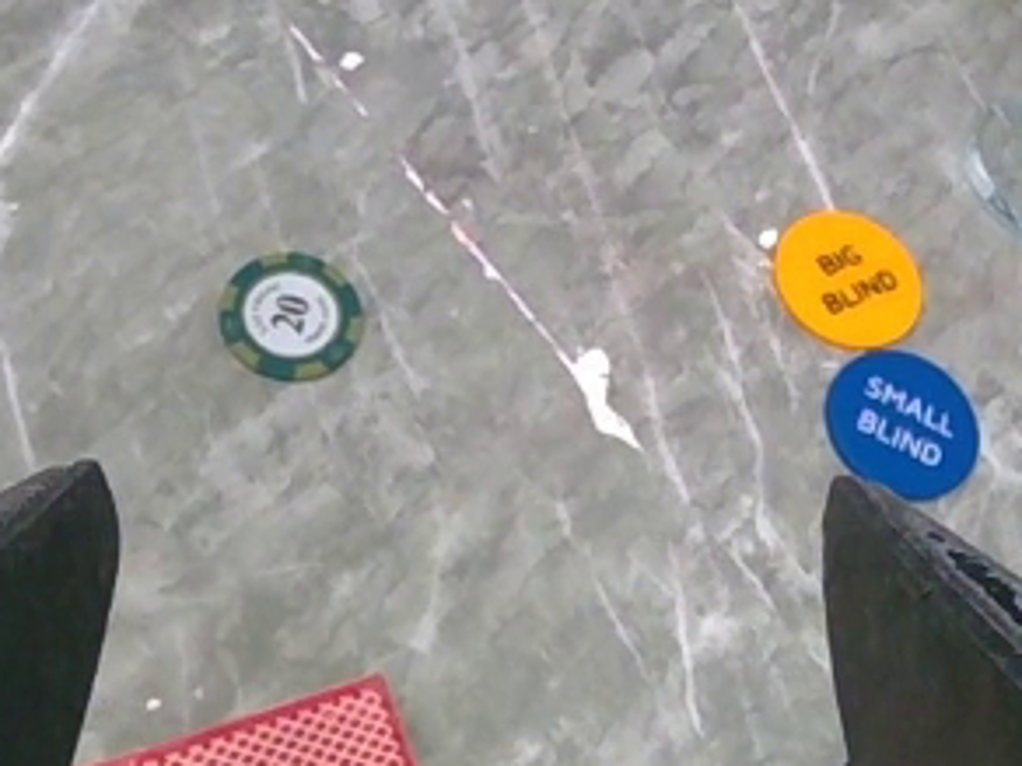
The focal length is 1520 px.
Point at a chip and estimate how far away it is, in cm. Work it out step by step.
Position in the image: (285, 302)
Endpoints: (222, 316), (362, 316)
Span in the image = 362 − 222 = 140 px
Physical span ≈ 3.9 cm
Depth = focal length × physical span ÷ span in the image = 1520 × 3.9 ÷ 140 = 42.3 cm
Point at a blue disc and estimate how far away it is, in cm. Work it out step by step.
Position in the image: (904, 428)
Endpoints: (829, 389), (975, 457)
Span in the image = √((975 − 829)² + (457 − 389)²) = 161 px
Physical span ≈ 4.9 cm
Depth = focal length × physical span ÷ span in the image = 1520 × 4.9 ÷ 161 = 46.3 cm
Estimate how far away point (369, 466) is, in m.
0.41
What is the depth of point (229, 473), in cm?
40.2
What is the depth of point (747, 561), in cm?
42.4
